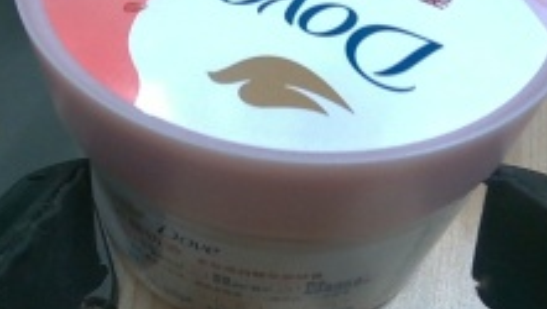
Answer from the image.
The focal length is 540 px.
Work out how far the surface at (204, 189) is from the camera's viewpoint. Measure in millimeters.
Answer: Around 70 mm.
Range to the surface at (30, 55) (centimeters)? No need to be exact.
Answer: 17 cm.
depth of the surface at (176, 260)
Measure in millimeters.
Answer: That's 90 mm.
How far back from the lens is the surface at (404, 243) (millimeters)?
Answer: The camera is 88 mm from the surface at (404, 243).
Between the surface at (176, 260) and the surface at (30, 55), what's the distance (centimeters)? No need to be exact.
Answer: ~11 cm
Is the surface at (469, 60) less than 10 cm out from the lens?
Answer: yes
